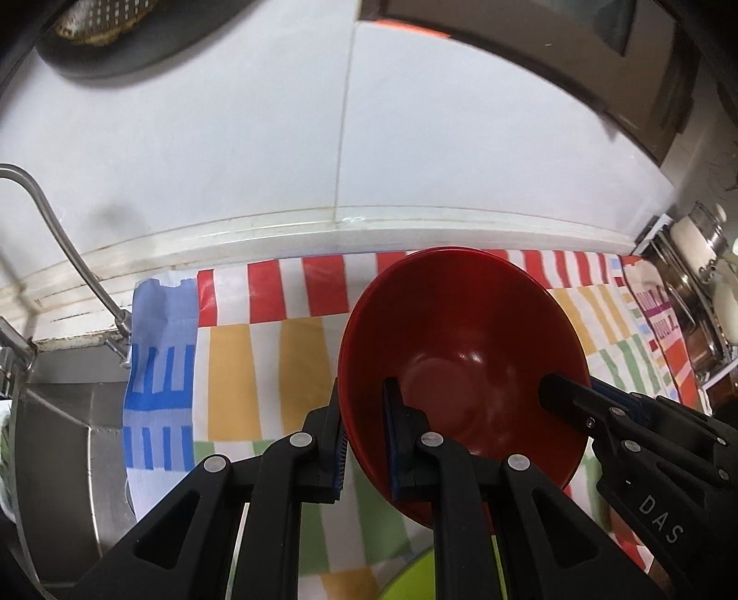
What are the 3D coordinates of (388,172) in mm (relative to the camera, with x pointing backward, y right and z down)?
(-237, 21, -130)

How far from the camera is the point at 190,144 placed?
16.2cm

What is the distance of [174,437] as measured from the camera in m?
0.175

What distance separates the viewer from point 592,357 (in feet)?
0.870

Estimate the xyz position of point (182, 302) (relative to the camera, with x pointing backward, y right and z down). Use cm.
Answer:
(-23.2, -17.6, -1.1)

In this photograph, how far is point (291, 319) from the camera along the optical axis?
248 millimetres

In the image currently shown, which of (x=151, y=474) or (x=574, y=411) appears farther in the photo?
(x=151, y=474)

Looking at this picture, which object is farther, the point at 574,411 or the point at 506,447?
the point at 506,447

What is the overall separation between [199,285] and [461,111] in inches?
11.28

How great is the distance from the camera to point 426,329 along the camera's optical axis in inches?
5.79

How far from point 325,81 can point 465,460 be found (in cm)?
23.4

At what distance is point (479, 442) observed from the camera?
12.8 cm

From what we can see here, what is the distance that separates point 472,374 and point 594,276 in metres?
0.394

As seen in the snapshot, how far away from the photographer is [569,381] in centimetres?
9.9

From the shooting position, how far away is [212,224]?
23.3 centimetres

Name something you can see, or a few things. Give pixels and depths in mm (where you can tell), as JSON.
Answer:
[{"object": "sink", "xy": [64, 461]}, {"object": "striped cloth", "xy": [267, 360], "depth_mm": 222}]

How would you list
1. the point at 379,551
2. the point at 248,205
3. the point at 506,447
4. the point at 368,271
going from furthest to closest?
the point at 368,271 > the point at 248,205 > the point at 379,551 > the point at 506,447

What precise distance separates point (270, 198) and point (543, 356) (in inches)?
9.53
